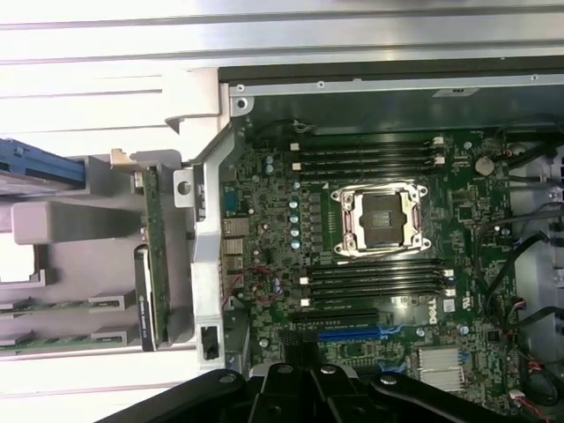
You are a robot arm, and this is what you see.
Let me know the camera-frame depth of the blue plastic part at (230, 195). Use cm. 36cm.
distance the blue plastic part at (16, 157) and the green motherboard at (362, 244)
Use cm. 30cm.
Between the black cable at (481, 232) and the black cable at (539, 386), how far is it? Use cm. 18cm.
